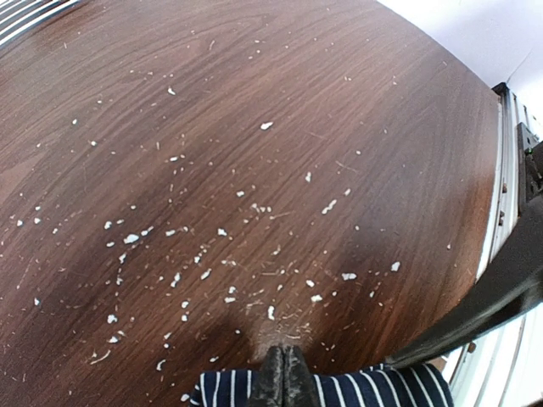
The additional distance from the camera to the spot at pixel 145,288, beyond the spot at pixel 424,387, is 27 millimetres.
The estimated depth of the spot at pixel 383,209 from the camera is 171 millimetres.
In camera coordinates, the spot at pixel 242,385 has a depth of 107 millimetres.
